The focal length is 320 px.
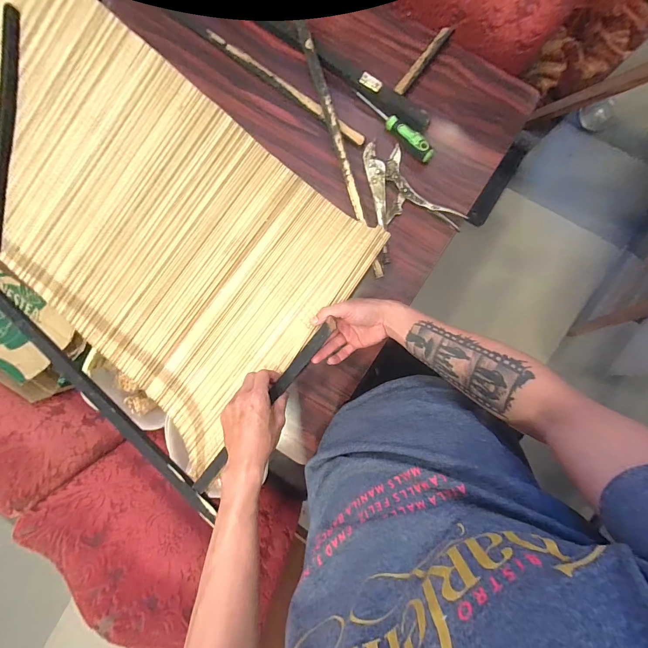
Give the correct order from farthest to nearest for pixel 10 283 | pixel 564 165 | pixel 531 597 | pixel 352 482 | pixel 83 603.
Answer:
pixel 564 165 > pixel 10 283 > pixel 83 603 > pixel 352 482 > pixel 531 597

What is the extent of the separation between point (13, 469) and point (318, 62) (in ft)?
3.059

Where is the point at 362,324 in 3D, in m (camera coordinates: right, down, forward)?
(0.056, 0.000, 0.468)

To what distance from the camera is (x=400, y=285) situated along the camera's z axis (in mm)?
611

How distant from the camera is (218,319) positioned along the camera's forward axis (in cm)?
61.9

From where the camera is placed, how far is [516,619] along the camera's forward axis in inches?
6.18

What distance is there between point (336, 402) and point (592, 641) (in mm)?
480

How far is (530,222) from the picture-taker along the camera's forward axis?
124.6 centimetres

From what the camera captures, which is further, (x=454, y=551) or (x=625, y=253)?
(x=625, y=253)

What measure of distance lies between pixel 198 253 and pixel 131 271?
146mm

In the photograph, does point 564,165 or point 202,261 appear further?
point 564,165

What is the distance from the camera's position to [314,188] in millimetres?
605

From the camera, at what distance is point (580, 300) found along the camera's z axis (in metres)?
1.284

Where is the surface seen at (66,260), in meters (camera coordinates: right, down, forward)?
(-0.524, -0.129, 0.648)

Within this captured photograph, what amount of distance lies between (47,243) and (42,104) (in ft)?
0.919

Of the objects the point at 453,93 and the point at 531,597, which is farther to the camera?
the point at 453,93

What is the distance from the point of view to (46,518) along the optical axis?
58.5 centimetres

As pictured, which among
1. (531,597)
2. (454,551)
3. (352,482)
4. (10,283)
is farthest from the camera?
(10,283)

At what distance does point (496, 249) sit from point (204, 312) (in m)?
1.210

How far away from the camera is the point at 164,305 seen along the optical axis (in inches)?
24.86

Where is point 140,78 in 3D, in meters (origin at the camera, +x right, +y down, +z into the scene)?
(-0.355, -0.475, 0.617)

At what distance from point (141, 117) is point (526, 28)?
30.92 inches

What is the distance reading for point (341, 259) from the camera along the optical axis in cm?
55.7
